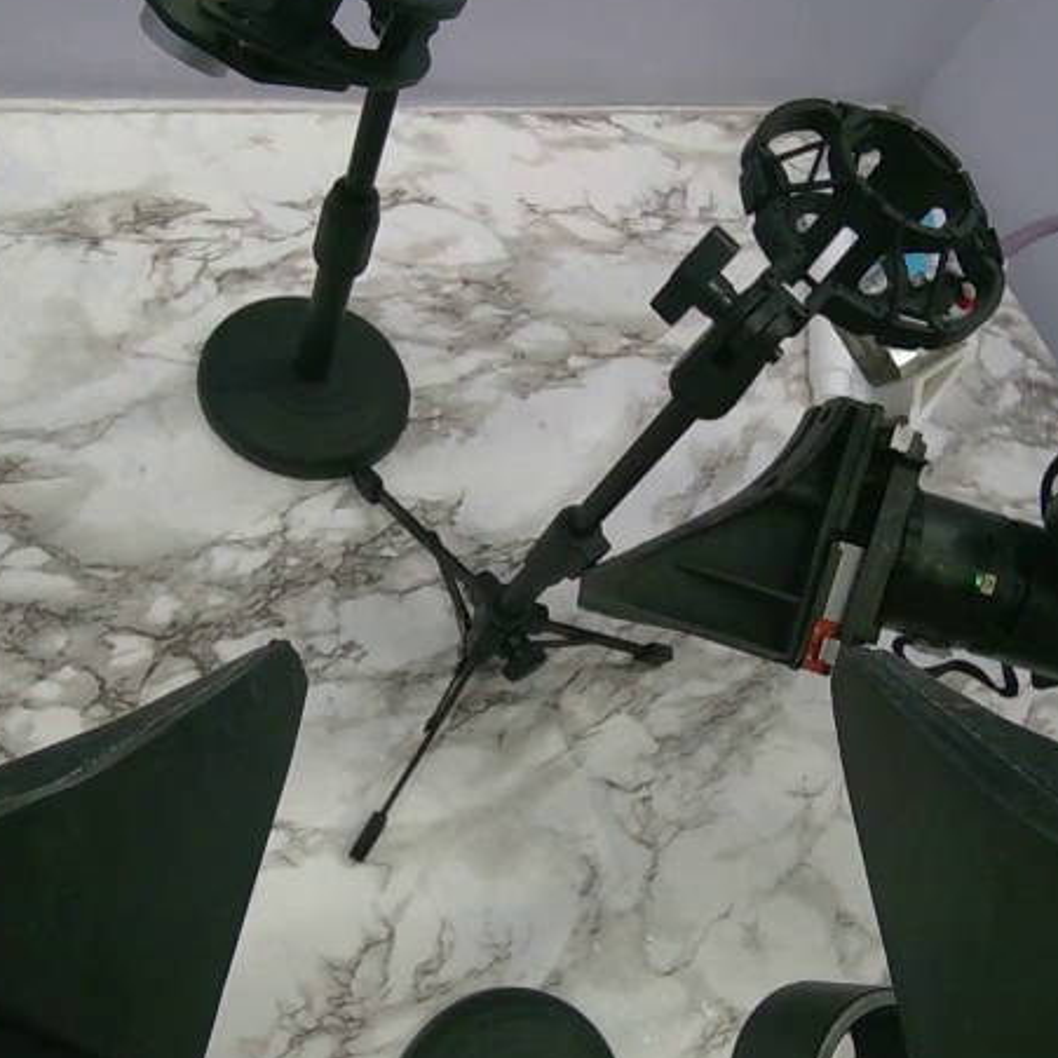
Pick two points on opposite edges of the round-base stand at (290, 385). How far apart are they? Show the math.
Physical size ≈ 10.7 cm
Opposite edges: (203, 359), (407, 421)
Apparent size = √((407 - 203)² + (421 - 359)²) = 213 px
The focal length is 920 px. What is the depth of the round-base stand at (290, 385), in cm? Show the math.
Distance from the camera = focal length · physical size / apparent size = 920 · 10.7 / 213 = 46.2 cm
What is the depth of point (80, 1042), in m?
0.087
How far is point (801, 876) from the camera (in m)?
0.504
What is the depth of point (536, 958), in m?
0.429
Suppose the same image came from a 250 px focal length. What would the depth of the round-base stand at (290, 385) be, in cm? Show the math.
Distance from the camera = focal length · physical size / apparent size = 250 · 10.7 / 213 = 12.6 cm
